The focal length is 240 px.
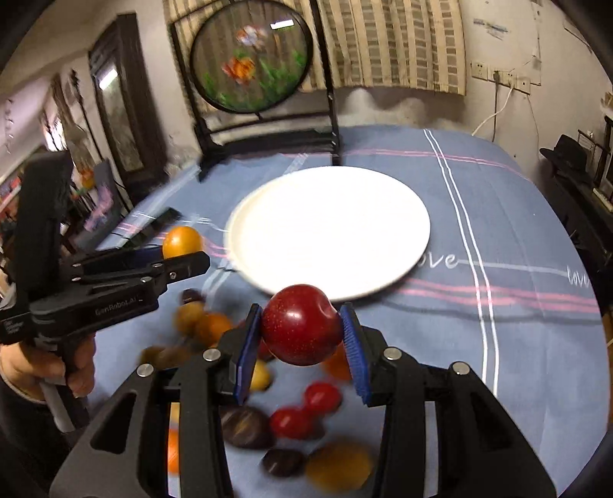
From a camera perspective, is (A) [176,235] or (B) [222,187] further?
(B) [222,187]

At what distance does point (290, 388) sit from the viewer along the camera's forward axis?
0.178 meters

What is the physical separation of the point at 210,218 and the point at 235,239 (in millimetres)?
131

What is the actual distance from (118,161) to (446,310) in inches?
84.84

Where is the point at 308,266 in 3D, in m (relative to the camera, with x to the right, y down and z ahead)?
(0.006, 0.019, 0.270)

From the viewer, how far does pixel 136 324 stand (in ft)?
0.821

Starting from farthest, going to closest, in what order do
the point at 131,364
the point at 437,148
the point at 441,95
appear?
the point at 441,95
the point at 437,148
the point at 131,364

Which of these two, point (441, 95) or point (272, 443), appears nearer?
point (272, 443)

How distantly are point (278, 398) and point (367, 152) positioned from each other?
47.2 centimetres

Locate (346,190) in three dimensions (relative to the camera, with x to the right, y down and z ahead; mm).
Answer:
(68, -93, 359)

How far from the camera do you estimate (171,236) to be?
0.172 m

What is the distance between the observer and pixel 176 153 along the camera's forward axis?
1400 millimetres

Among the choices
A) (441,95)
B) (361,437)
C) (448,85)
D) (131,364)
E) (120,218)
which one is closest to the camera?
(361,437)

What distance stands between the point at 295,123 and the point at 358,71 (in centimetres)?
42.2

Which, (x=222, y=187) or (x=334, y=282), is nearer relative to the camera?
(x=334, y=282)

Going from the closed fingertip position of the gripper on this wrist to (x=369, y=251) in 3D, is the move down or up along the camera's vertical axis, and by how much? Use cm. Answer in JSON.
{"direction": "up", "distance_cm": 3.5}

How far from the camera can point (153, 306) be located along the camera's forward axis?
0.109m

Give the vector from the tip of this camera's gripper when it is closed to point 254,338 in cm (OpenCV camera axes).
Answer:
(-2.2, 0.2, -3.3)

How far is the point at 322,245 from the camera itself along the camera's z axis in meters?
0.292

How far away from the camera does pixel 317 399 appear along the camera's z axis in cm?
14.9

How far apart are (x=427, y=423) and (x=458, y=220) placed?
255mm

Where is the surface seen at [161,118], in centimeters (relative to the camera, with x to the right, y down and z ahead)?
(-100.3, -92.9, 125.1)

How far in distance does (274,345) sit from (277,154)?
0.530 metres

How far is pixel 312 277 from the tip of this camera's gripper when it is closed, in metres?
0.127

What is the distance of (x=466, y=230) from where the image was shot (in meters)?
0.255

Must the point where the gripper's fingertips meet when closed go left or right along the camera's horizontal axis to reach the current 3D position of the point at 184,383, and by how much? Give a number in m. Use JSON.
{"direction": "left", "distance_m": 0.038}

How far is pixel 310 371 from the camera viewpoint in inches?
7.37
